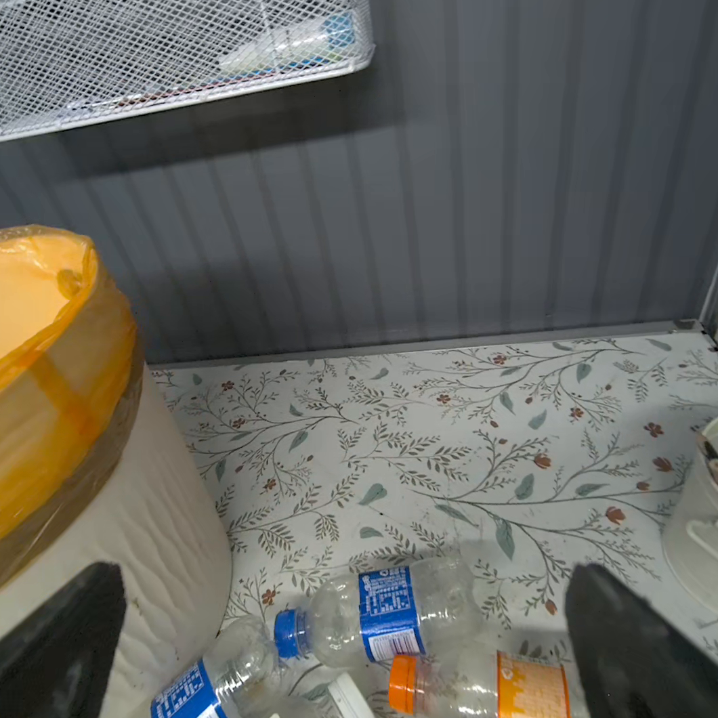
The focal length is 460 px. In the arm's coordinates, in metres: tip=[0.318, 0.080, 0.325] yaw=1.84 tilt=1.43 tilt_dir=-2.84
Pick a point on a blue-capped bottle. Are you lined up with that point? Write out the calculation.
Blue-capped bottle: pixel (381, 614)
Going straight down, the gripper lands: below the picture
Offset right in the picture ≈ -0.016 m
Offset up in the picture ≈ 0.110 m
Picture right, in the arm's axes = (cos(yaw), sin(yaw)) = (cos(1.84), sin(1.84)) = (-0.266, 0.964)
Picture up, in the arm's axes = (-sin(yaw), cos(yaw)) = (-0.964, -0.266)
Move = offset right · picture right + offset up · picture up = -0.016 · (-0.266, 0.964) + 0.110 · (-0.964, -0.266) = (-0.102, -0.045) m
Goal = tip + move = (0.318, 0.080) + (-0.102, -0.045) = (0.216, 0.035) m
Length of the move = √((-0.102)² + (-0.045)²) = 0.111 m
Lined up (within 0.02 m)? 0.111 ≥ 0.02, so no
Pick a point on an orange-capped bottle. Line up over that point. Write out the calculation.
Orange-capped bottle: pixel (487, 699)
Going straight down, the gripper lands: below the picture
Offset right in the picture ≈ 0.047 m
Offset up in the picture ≈ 0.058 m
Picture right, in the arm's axes = (cos(yaw), sin(yaw)) = (cos(1.84), sin(1.84)) = (-0.266, 0.964)
Picture up, in the arm's axes = (-sin(yaw), cos(yaw)) = (-0.964, -0.266)
Move = offset right · picture right + offset up · picture up = 0.047 · (-0.266, 0.964) + 0.058 · (-0.964, -0.266) = (-0.068, 0.030) m
Goal = tip + move = (0.318, 0.080) + (-0.068, 0.030) = (0.250, 0.110) m
Length of the move = √((-0.068)² + 0.030²) = 0.074 m
Already lined up (within 0.02 m)? 0.074 ≥ 0.02, so no
